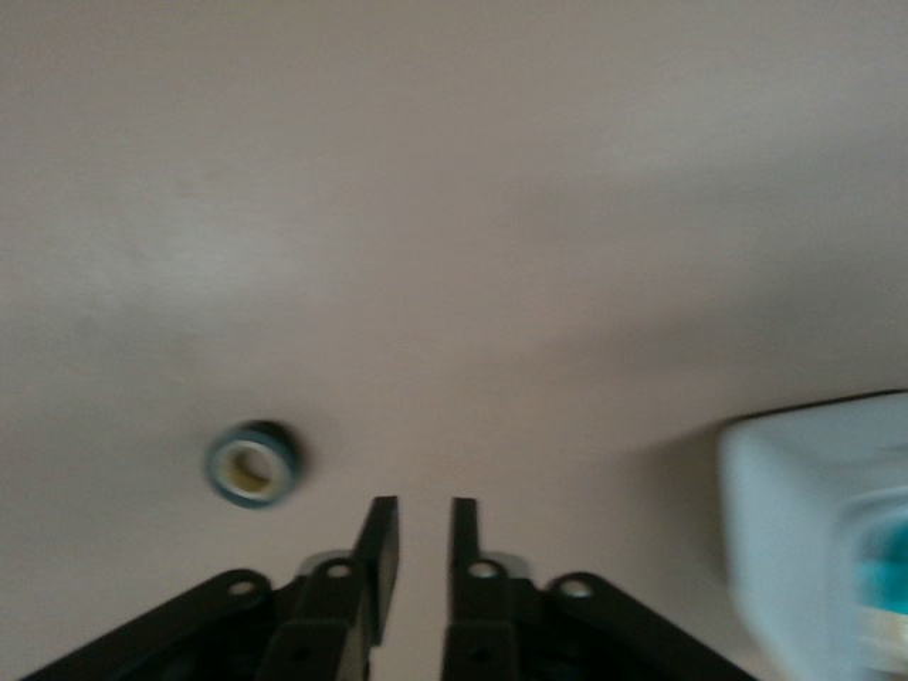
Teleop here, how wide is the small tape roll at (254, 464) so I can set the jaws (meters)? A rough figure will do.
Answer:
0.05
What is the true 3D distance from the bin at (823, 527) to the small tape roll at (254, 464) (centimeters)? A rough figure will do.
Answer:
31
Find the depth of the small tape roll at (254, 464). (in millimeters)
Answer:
342
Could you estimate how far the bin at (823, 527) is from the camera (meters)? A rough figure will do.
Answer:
0.24
